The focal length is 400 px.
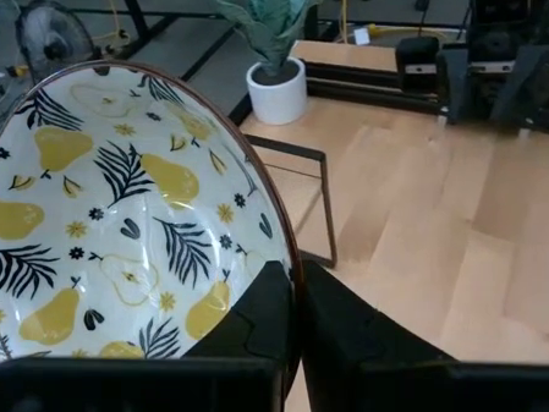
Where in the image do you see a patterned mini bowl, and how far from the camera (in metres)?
(122, 234), 0.152 metres

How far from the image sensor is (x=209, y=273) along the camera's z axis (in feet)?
0.461

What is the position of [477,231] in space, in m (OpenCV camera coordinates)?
(0.243, 0.031, 0.496)

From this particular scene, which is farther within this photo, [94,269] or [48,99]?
[94,269]

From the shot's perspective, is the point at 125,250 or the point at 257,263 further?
the point at 125,250

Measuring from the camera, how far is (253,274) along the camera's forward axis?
0.129 m

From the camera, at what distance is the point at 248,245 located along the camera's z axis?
0.130 metres

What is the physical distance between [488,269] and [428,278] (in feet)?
0.215

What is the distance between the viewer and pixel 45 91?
13.0 centimetres

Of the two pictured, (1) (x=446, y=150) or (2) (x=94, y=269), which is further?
(1) (x=446, y=150)

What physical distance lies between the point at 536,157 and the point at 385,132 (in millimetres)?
199

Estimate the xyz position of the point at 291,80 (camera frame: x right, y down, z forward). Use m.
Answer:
(0.026, -0.204, 0.650)

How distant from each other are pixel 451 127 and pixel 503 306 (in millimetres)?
291

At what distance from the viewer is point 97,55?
264.6 centimetres

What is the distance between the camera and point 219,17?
310.8 cm

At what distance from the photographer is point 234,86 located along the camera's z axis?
2412mm

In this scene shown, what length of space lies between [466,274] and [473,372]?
47.2 centimetres

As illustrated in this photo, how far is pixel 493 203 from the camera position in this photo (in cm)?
51.9
